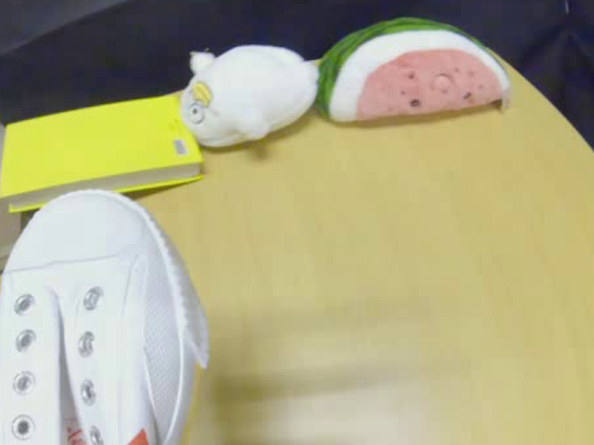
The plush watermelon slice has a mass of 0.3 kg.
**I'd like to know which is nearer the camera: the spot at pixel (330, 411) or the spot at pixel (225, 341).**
spot at pixel (330, 411)

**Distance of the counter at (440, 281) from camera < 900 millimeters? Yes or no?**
yes

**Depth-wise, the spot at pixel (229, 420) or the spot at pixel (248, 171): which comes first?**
spot at pixel (229, 420)

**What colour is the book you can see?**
Bright yellow

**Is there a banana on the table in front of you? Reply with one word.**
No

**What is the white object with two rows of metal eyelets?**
It is a white shoe.

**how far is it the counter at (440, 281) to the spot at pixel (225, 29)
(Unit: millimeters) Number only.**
531

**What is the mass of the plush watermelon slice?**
The plush watermelon slice has a mass of 0.3 kg.

